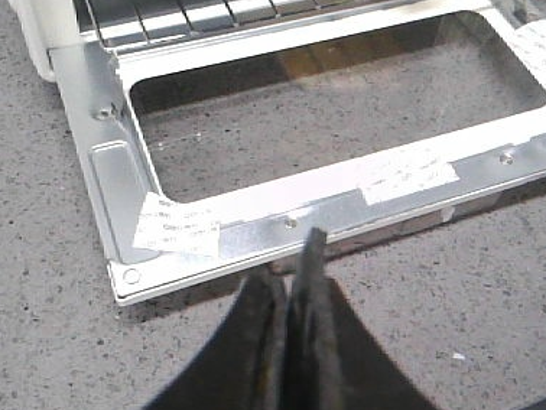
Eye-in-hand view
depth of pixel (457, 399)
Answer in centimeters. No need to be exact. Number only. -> 32
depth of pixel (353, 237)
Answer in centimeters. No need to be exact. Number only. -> 36
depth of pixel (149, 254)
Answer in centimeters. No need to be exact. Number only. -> 32
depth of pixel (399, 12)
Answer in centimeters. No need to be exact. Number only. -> 43
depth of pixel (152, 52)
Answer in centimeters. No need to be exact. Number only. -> 39
